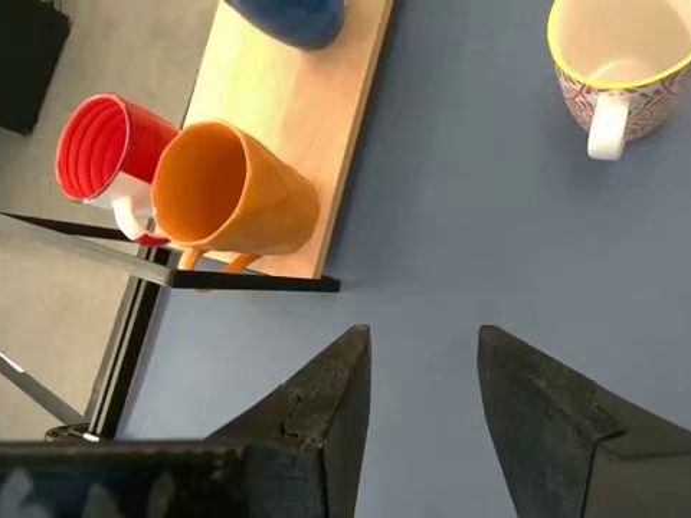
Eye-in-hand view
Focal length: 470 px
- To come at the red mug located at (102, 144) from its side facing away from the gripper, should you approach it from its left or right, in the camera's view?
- Left.
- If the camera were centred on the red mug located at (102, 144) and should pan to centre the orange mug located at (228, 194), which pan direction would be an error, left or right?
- Left.
